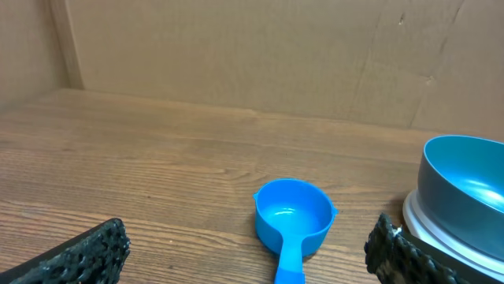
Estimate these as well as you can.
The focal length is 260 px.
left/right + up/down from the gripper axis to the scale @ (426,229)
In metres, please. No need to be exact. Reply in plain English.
In the gripper frame, pointing the fingers straight at the scale @ (426,229) calls for a shift of 0.20m right and 0.15m down.

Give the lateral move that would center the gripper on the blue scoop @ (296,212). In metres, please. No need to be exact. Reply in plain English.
Measured left/right from the fingertips, the blue scoop @ (296,212) sits 0.06m right.

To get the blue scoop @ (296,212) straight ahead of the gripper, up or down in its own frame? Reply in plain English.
For pointing at the blue scoop @ (296,212), the required vertical shift in the gripper's frame is down.

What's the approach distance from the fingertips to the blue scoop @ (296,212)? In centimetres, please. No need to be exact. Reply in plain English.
Depth-wise, along the approach, the blue scoop @ (296,212) lies in front of the fingers by 18cm.

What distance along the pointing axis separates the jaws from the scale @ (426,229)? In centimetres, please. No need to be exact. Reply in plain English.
Moving straight along its axis, the tool tip reaches the level of the scale @ (426,229) after 15cm.

